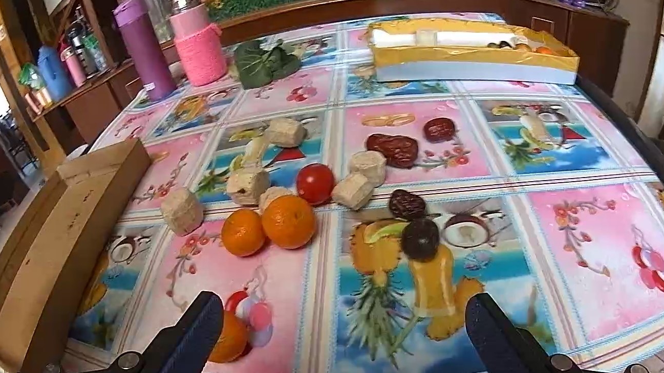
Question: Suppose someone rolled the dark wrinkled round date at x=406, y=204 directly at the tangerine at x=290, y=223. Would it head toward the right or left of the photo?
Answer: left

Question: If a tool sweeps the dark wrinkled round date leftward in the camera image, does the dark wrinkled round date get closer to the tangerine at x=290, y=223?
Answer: yes

